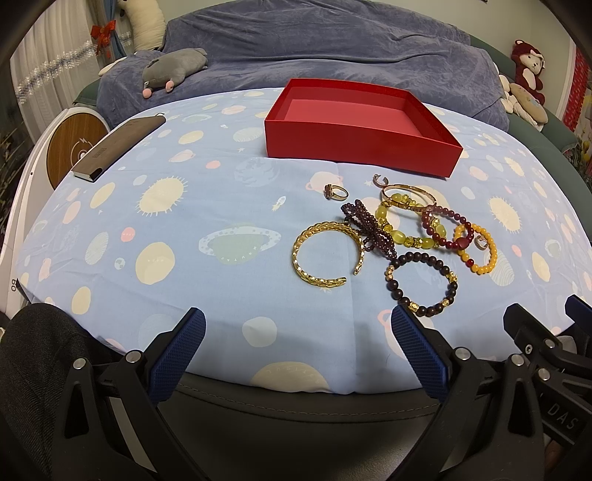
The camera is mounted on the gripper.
<question>depth check: pixel (306, 419) vs pixel (326, 69), which is farther
Return JSON.</question>
<answer>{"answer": "pixel (326, 69)"}</answer>
<question>Along the viewing direction, how far away is pixel (453, 118)? Report lengths in m. Return JSON.</question>
<answer>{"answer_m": 0.404}</answer>
<question>How long would a straight line from pixel (453, 118) to pixel (306, 419) be? Report lengths in m. Return JSON.</question>
<answer>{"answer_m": 0.631}</answer>
<question>Estimate how far from the lens pixel (337, 291) is. Report lengths in m. Return JSON.</question>
<answer>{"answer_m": 0.163}</answer>
<question>ok so pixel (394, 249) and pixel (205, 416), which one is further away from the camera in this shot
Return JSON.</question>
<answer>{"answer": "pixel (394, 249)"}</answer>
